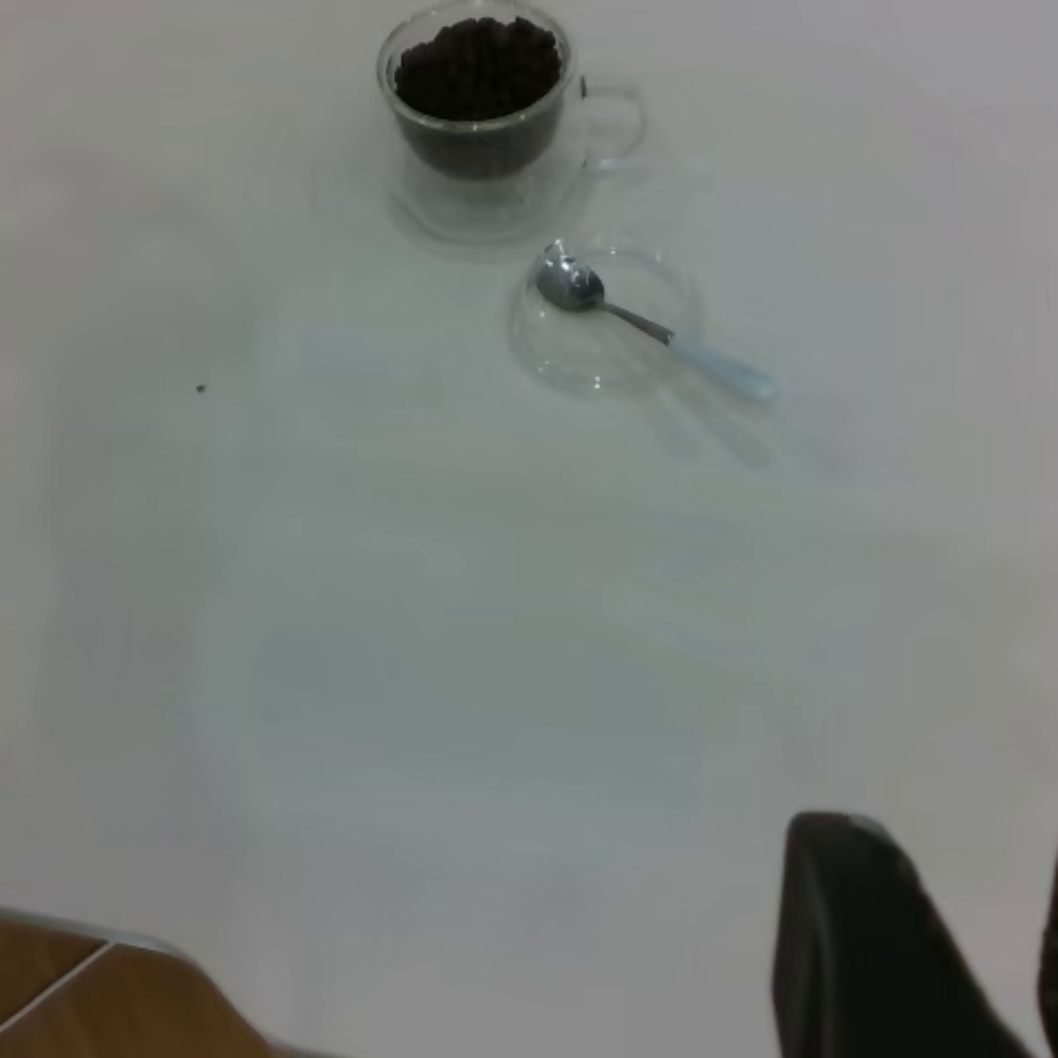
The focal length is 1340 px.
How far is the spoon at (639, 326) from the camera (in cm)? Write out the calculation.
Physical size ≈ 11.6 cm
Edge pixels: (542, 264), (757, 402)
Size in pixels = √((757 − 542)² + (402 − 264)²) = 255 px
Distance from the camera = focal length × physical size / size in pixels = 1340 × 11.6 / 255 = 61.0 cm
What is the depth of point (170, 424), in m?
0.583
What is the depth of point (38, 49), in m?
0.724
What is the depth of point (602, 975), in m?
0.445
